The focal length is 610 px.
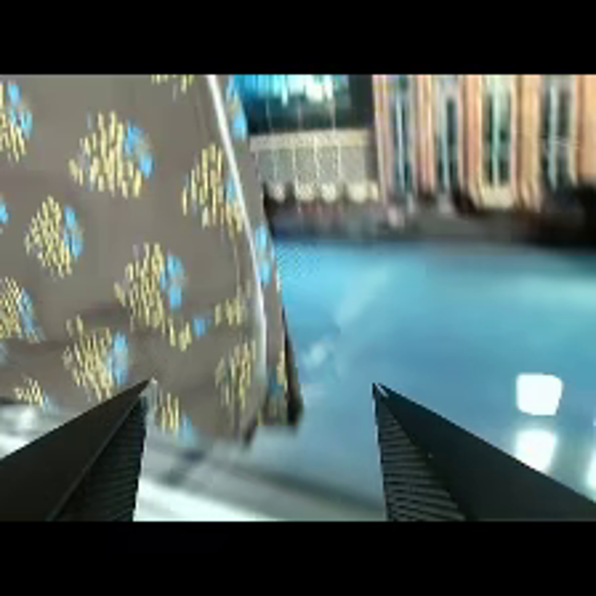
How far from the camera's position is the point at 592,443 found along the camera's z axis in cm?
20.4

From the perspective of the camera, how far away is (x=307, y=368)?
0.828ft

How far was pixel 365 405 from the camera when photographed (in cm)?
24.4

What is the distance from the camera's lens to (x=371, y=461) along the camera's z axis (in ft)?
0.825
